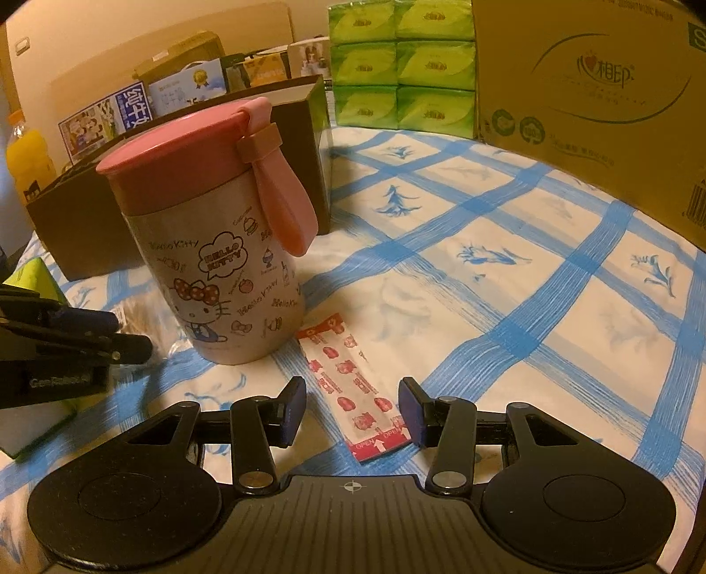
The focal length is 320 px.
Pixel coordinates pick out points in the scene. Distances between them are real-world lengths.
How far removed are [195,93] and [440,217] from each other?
2.669ft

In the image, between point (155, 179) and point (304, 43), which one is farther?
point (304, 43)

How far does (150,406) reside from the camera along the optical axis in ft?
0.566

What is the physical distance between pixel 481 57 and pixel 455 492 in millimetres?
504

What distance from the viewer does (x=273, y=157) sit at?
0.455ft

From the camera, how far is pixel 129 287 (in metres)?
0.267

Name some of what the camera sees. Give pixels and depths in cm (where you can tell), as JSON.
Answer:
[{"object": "blue-checked cloth", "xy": [508, 274], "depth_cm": 21.9}, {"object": "large cardboard carton", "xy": [587, 88], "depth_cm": 24.2}, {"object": "orange drink bottle", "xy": [24, 155]}, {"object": "narrow red-and-white printed sachet", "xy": [353, 389], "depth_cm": 17.1}]

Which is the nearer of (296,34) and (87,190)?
(87,190)

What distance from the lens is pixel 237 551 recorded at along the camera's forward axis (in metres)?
0.038

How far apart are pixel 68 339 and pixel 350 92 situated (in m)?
0.571

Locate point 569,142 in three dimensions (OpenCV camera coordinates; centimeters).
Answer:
(27.3, -20.4, 30.9)

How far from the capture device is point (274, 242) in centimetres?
16.8

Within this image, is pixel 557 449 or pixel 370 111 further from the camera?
pixel 370 111

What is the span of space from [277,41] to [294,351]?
195.0 centimetres

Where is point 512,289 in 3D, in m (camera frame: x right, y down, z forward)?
(0.110, -0.011, 0.208)

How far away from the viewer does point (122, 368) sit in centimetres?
19.6

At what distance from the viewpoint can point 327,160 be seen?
12.36 inches

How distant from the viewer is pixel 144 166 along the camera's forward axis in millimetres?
105
